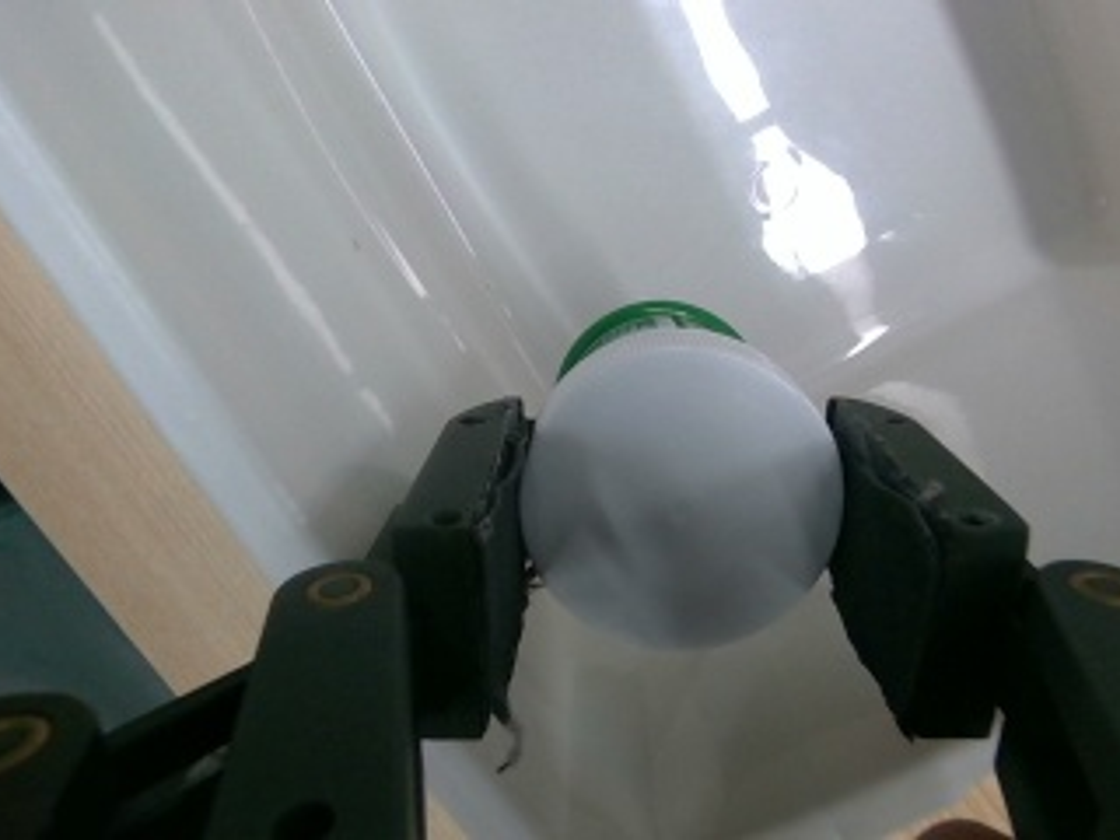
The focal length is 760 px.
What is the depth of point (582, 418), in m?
0.089
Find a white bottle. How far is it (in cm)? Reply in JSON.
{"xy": [680, 509], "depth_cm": 9.0}
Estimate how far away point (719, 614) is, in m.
0.093
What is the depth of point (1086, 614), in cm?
6.5
